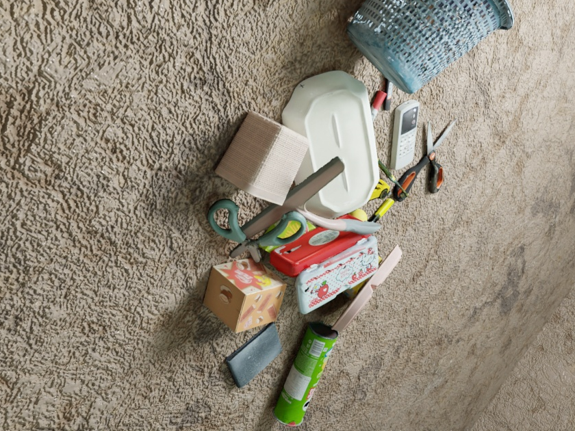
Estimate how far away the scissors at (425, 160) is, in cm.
139.8
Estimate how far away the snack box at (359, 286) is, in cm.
133.5
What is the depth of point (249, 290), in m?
1.028
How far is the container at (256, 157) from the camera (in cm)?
95.3
